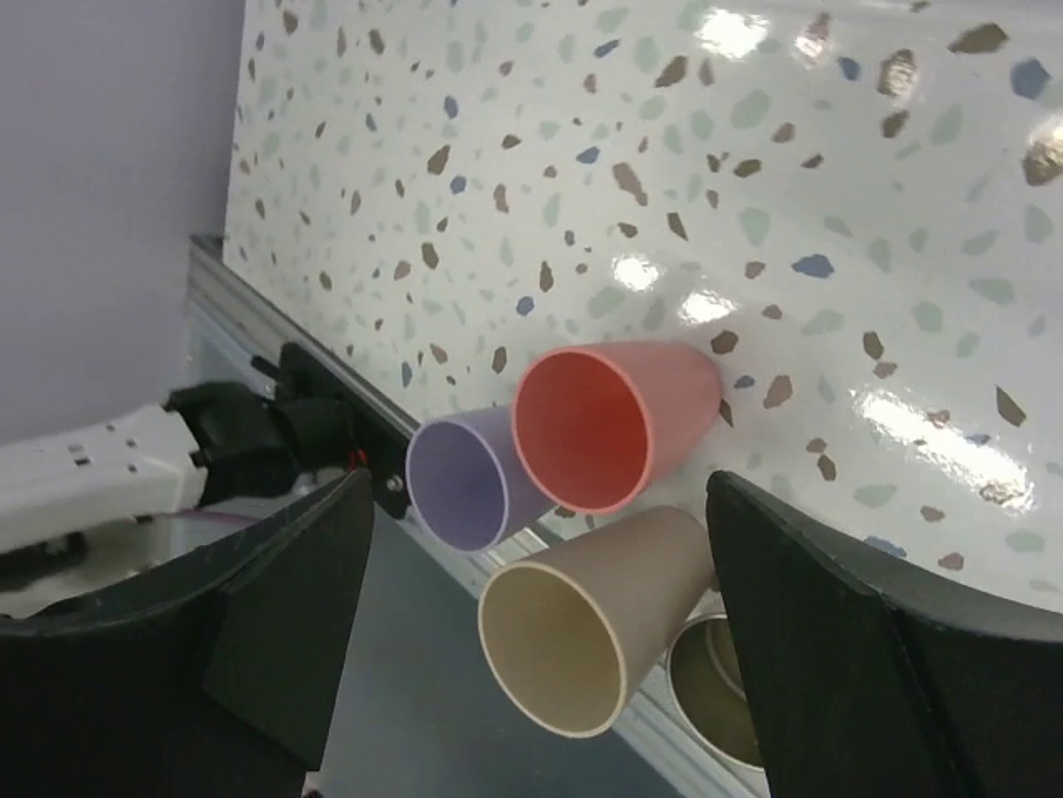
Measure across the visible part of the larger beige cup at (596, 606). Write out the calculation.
Real size ≈ 7.9 cm
Opposite edges: (527, 557), (662, 654)
Size in pixels = √((662 − 527)² + (654 − 557)²) = 166 px
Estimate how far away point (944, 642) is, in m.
0.061
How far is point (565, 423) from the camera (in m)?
0.341
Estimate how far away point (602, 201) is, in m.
0.388
